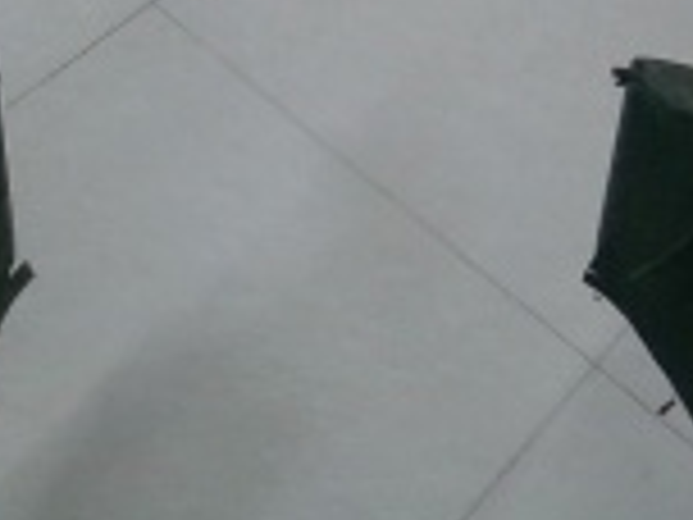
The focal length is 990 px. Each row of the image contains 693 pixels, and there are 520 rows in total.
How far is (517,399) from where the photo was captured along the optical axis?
141mm

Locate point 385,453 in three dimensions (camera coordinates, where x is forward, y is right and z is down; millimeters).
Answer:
(135, 5, 26)

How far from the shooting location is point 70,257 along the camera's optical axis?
142 millimetres

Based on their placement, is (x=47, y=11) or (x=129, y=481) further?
(x=47, y=11)

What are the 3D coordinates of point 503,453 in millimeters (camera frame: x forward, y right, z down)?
(137, 21, 26)

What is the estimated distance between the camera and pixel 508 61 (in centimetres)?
16.8

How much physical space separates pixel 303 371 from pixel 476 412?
0.024 m

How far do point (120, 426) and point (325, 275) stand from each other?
0.120 ft

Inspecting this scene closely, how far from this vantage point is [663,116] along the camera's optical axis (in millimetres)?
101

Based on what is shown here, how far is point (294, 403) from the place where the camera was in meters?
0.137

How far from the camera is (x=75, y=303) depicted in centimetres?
13.9

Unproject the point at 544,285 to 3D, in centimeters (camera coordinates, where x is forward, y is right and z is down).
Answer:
(15.0, 2.9, 0.4)

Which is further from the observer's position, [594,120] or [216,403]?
[594,120]

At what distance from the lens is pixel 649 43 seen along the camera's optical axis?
174 mm

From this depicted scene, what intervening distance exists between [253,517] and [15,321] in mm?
43

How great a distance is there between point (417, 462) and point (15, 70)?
88 millimetres

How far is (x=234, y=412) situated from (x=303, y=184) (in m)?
0.038

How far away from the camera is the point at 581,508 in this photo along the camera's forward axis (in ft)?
0.444

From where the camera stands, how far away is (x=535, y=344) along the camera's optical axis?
0.477 ft

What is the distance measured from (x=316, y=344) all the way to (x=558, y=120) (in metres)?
0.056
